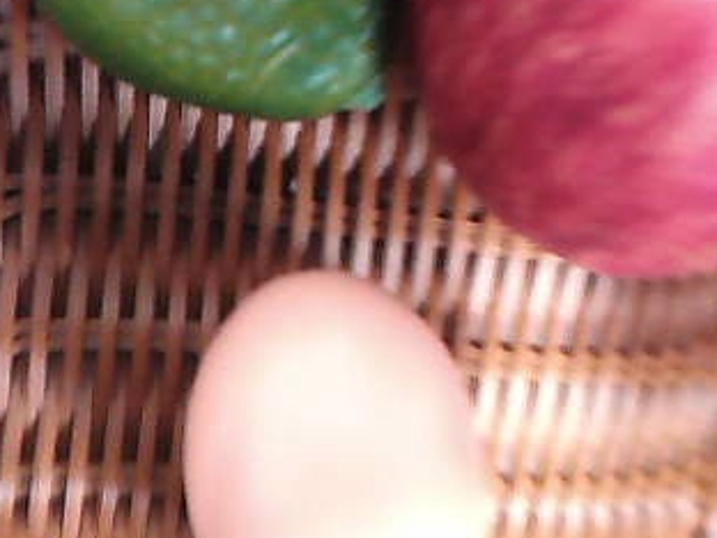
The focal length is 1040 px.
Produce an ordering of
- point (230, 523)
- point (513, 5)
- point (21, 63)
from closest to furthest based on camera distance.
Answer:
point (513, 5)
point (230, 523)
point (21, 63)

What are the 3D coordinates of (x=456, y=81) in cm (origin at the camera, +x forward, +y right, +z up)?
(13.0, 1.2, 2.3)

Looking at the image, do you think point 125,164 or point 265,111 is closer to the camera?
point 265,111

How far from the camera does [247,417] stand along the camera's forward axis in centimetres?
13.6

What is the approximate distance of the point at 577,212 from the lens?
0.128 metres

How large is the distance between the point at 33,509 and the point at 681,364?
0.366 ft

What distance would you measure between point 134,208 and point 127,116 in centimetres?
1.4

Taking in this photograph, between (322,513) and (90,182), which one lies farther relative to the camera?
(90,182)

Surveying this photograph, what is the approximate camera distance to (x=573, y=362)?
0.586 feet

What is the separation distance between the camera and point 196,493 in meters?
0.141

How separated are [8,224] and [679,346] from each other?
0.373 feet

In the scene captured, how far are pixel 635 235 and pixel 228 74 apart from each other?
54 millimetres

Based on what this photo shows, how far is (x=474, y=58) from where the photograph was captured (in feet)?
0.409

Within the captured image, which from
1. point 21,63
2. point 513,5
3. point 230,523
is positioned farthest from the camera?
point 21,63

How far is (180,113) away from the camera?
168 mm

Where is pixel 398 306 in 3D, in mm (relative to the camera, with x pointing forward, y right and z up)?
(147, 6, -5)

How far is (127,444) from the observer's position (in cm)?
17.1

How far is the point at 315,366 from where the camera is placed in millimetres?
136

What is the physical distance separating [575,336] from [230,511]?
0.236 ft

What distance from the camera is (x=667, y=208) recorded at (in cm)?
11.9

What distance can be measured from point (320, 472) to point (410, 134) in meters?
0.065

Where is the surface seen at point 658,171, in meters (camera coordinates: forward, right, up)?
(0.115, 0.033, 0.011)

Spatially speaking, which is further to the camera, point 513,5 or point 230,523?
point 230,523
